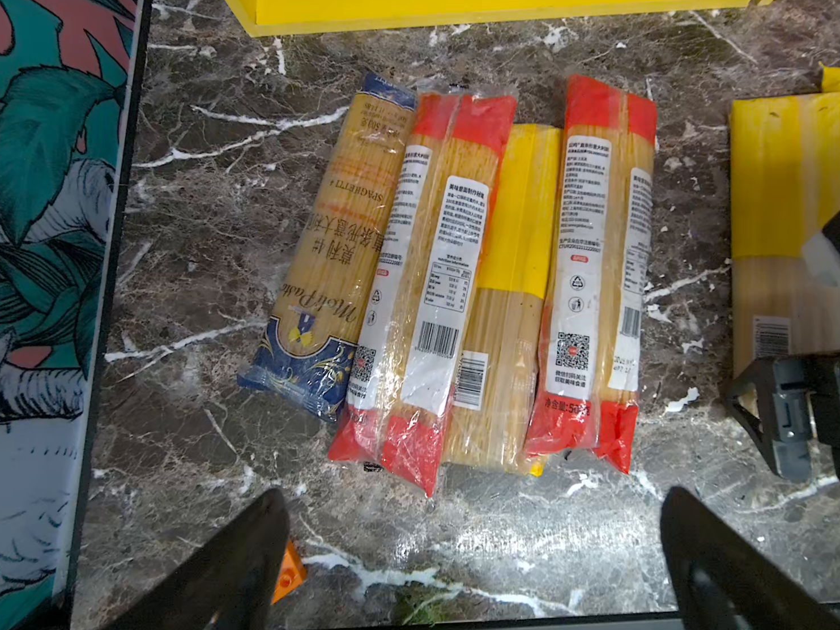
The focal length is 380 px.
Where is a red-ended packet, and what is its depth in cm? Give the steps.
Location: (589, 348)
Endpoints: (579, 447), (622, 92)
Apparent span = sqrt((622 - 579)^2 + (447 - 92)^2) = 358 px
Real span ≈ 26.4 cm
Depth = focal length * real span / apparent span = 380 * 26.4 / 358 = 28.0 cm
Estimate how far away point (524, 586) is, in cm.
28.1
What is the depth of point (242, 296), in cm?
32.3
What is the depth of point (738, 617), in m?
0.072
